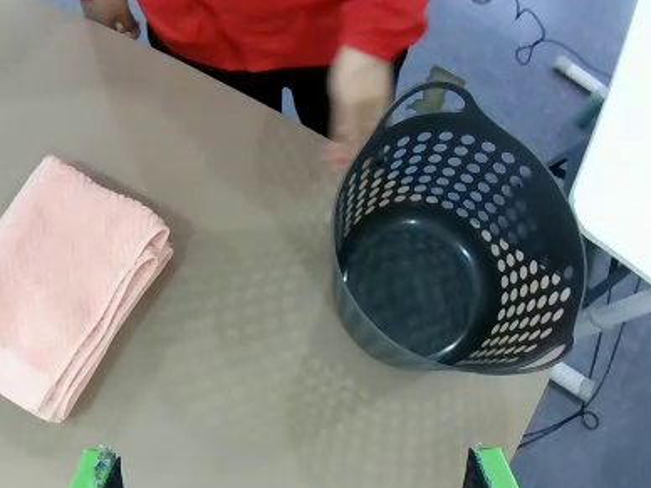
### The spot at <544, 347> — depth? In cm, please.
About 52.3 cm

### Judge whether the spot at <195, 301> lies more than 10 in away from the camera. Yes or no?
Yes

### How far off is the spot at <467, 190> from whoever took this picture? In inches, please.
About 26.5 in

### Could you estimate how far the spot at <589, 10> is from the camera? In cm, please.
About 215.3 cm

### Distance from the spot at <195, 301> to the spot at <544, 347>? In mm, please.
About 391 mm

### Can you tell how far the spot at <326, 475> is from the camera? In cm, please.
About 65.0 cm

